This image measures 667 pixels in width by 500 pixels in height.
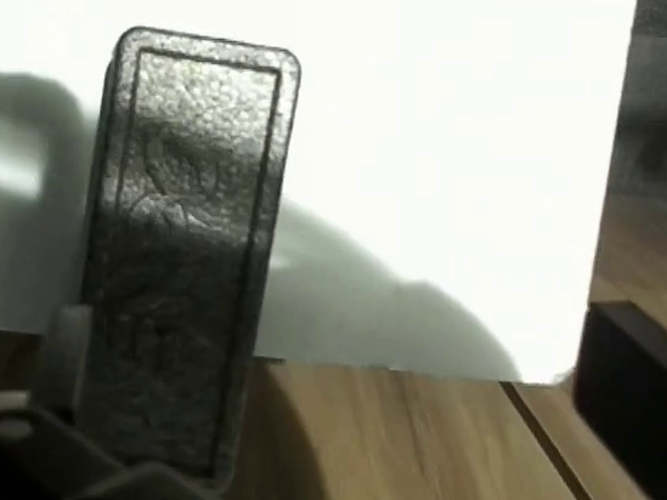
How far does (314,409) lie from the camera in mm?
601

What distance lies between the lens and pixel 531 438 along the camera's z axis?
63.3cm

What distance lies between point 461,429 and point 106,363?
422 millimetres

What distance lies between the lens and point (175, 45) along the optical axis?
241 mm

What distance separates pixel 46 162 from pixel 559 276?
0.504 feet

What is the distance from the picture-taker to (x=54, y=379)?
0.399 ft

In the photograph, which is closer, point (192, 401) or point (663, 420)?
point (663, 420)

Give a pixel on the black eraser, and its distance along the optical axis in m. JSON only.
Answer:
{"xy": [193, 206], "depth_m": 0.240}

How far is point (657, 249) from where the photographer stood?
3.788 feet

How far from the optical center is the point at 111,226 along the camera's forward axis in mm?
236

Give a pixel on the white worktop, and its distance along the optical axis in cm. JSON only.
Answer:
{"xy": [475, 109], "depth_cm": 26.6}

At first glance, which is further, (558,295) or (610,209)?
(610,209)

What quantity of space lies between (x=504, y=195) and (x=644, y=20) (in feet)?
0.322

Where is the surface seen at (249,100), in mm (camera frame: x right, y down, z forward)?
(-23, -41, 243)

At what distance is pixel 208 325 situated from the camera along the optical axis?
240mm

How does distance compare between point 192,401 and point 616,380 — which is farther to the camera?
point 192,401

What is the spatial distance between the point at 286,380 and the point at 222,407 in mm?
396

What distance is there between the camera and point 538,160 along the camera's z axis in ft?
0.880

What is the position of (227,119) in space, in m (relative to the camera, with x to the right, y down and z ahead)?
(-0.029, -0.036, 0.242)
